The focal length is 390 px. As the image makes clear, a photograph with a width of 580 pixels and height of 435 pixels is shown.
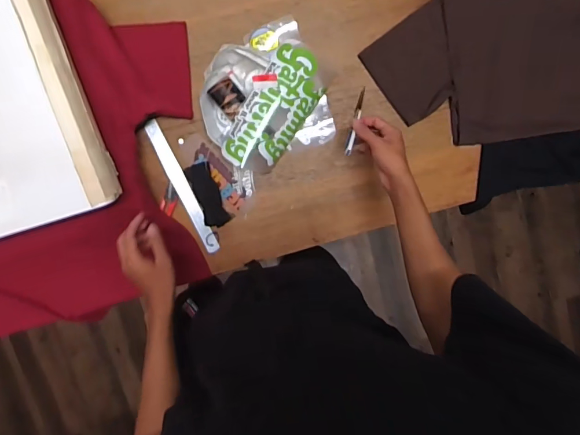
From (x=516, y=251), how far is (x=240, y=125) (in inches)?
58.07

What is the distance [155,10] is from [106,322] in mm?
1306

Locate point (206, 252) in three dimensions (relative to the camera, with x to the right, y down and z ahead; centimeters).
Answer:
(-17.0, 7.2, 79.4)

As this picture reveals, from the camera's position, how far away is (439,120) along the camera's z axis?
2.541 ft

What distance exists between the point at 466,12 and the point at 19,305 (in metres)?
1.014

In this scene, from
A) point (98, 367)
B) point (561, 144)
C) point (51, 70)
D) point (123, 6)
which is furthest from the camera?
point (98, 367)

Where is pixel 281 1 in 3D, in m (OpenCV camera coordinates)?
(-0.017, -0.410, 0.735)

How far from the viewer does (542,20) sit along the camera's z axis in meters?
0.731

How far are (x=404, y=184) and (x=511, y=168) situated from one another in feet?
1.208

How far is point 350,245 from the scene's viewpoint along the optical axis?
161.0cm

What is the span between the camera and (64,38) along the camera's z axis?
605mm

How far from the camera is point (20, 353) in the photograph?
1.611 metres

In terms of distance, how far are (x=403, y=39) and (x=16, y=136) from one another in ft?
2.273

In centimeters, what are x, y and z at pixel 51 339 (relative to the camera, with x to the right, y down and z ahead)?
(-99.1, 50.9, 161.2)

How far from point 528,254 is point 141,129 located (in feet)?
5.447

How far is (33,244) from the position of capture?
670mm

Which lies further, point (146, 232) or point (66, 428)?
point (66, 428)

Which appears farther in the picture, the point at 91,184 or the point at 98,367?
the point at 98,367

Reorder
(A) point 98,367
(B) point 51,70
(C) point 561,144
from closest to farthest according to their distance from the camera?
(B) point 51,70
(C) point 561,144
(A) point 98,367

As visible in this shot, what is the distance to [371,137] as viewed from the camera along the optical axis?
0.645 meters

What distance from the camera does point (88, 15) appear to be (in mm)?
671

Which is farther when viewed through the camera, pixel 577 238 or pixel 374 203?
pixel 577 238

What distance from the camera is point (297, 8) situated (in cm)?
73.5
